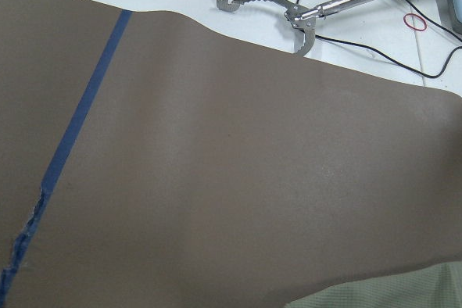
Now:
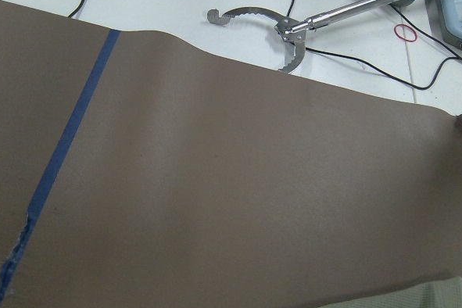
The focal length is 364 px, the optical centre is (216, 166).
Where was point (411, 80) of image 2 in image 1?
[421, 69]
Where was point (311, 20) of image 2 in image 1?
[321, 7]
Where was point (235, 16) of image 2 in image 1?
[244, 3]
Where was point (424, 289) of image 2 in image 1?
[440, 269]
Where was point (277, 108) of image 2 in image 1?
[290, 89]
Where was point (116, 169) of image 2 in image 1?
[129, 146]
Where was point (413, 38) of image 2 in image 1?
[422, 27]
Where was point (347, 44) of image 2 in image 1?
[357, 32]
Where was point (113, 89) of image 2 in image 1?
[126, 68]
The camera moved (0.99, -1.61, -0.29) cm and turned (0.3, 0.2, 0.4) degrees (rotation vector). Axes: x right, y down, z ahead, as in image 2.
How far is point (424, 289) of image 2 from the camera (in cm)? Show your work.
Same point in image 1: (440, 269)
Lens distortion: small
Without the rotation = (440, 269) rotated by (-0.3, -0.2, -0.4) degrees = (439, 269)
Shift in y = 269 − 289 = -20 px
Pixels from centre = 269 − 166 = 103 px
Depth = (focal length × move down − pixels from centre × move ahead) ÷ shift = (364 × (-1.61) − 103 × (-0.29)) ÷ (-20) = (-586.04 − (-29.87)) ÷ (-20) = -556.17 ÷ (-20) = 27.8 cm
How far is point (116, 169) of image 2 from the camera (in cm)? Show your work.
Same point in image 1: (129, 146)
Lens distortion: small
Without the rotation = (129, 146) rotated by (-0.3, -0.2, -0.4) degrees = (128, 149)
Shift in y = 149 − 169 = -20 px
Pixels from centre = 149 − 166 = -17 px
Depth = (focal length × move down − pixels from centre × move ahead) ÷ shift = (364 × (-1.61) − (-17) × (-0.29)) ÷ (-20) = (-586.04 − 4.93) ÷ (-20) = -590.97 ÷ (-20) = 29.5 cm
